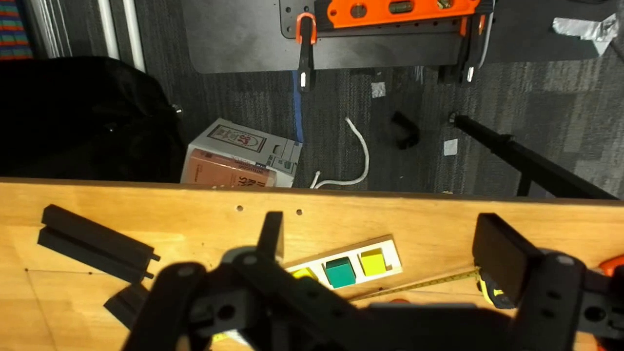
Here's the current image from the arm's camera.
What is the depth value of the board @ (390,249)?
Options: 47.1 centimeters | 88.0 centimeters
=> 47.1 centimeters
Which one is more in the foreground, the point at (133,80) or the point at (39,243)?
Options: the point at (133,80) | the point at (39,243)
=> the point at (39,243)
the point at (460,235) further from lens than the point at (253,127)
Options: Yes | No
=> No
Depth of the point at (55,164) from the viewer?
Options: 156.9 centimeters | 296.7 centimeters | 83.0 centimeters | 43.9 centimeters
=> 83.0 centimeters
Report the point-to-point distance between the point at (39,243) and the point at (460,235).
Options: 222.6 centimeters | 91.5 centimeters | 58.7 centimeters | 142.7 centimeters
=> 58.7 centimeters
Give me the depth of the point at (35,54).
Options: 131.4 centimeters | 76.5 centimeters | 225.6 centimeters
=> 131.4 centimeters
